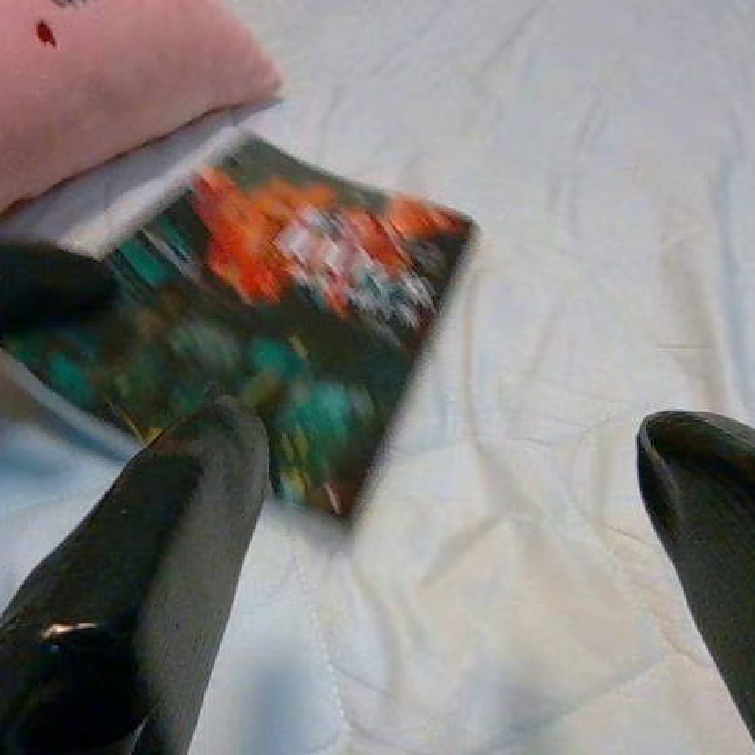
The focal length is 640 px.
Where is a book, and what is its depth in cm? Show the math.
Position in the image: (285, 287)
Endpoints: (114, 249), (409, 378)
Span in the image = √((409 − 114)² + (378 − 249)²) = 322 px
Real span ≈ 14.5 cm
Depth = focal length × real span / span in the image = 640 × 14.5 / 322 = 28.8 cm
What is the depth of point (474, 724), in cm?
20.1
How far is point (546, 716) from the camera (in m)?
0.202
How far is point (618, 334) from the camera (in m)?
0.319
